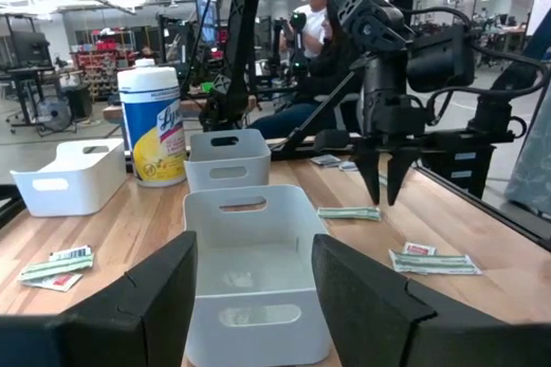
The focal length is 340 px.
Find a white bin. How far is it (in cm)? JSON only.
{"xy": [69, 189], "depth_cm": 58.0}
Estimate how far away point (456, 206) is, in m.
0.512
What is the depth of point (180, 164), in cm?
71.9
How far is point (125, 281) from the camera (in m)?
0.072
